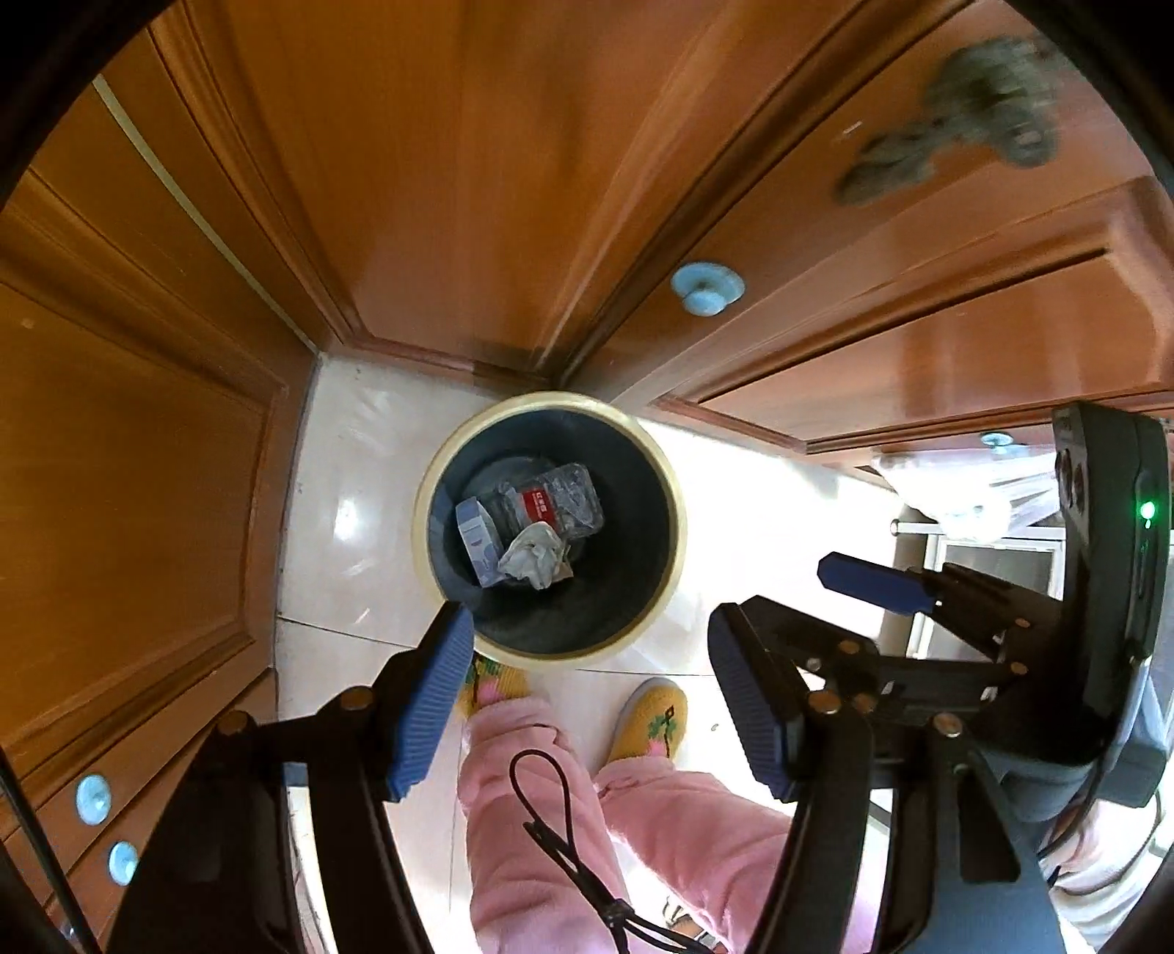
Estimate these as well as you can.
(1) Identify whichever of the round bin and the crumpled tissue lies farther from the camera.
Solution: the crumpled tissue
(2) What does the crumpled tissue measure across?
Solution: 7.5 cm
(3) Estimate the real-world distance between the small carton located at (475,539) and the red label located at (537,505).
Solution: 8.9 cm
